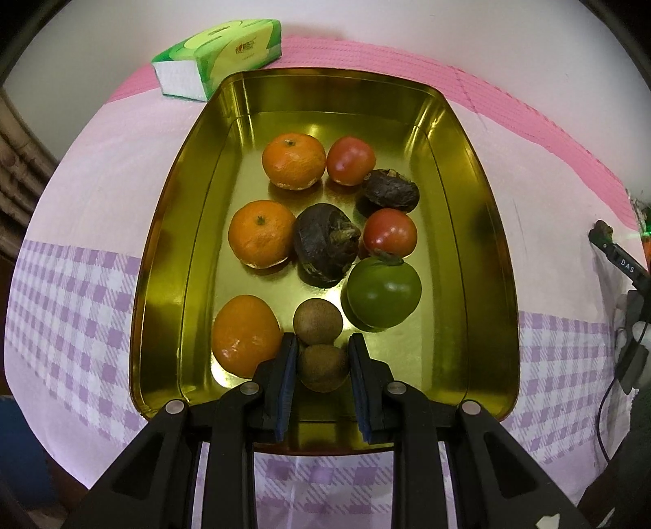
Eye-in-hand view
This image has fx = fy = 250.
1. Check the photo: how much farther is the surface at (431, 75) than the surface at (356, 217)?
8.1 centimetres
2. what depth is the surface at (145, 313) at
9.0 centimetres
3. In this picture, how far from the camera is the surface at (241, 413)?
6.4 centimetres
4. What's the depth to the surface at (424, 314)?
13.9 centimetres
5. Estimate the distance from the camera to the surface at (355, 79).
15.1 centimetres
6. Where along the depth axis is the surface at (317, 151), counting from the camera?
13.9 centimetres
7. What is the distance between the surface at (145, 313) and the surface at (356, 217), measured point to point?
13.1 centimetres
